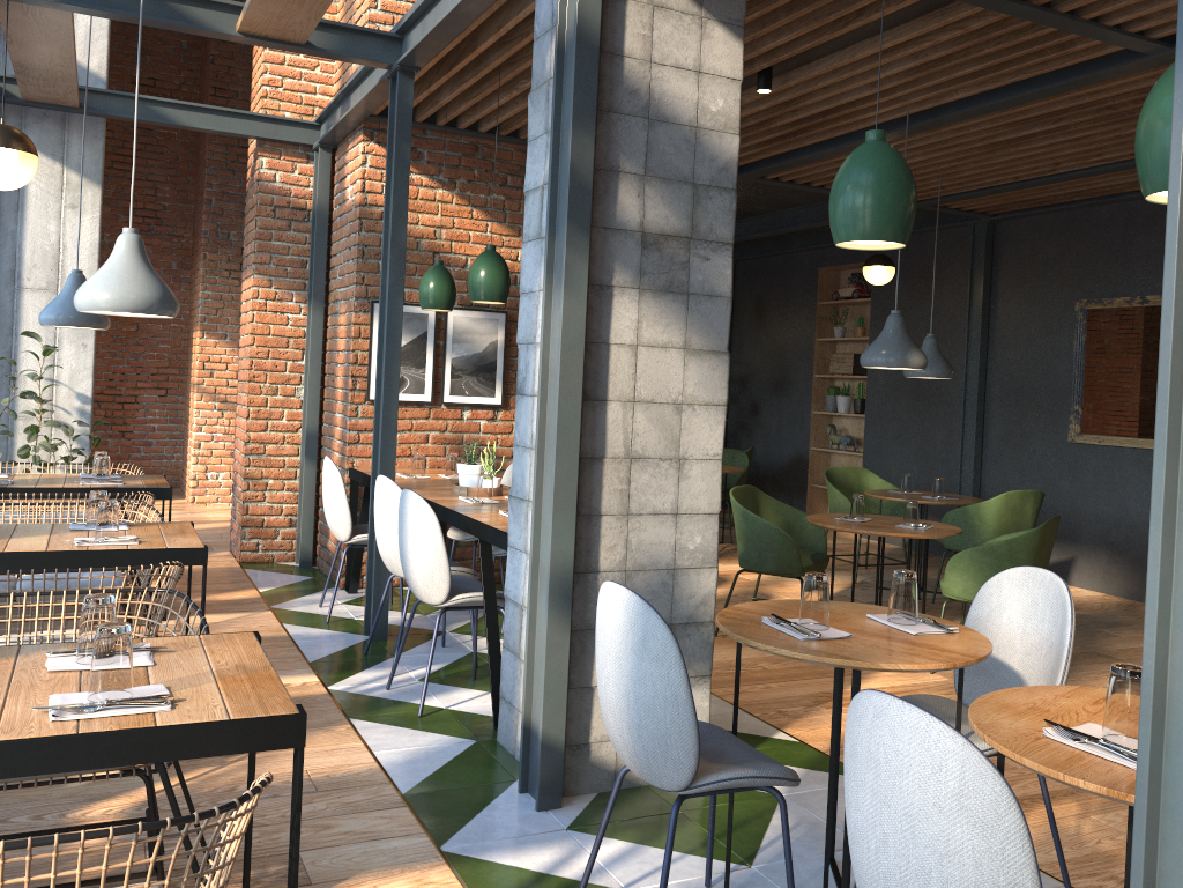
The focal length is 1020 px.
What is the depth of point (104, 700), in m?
1.908
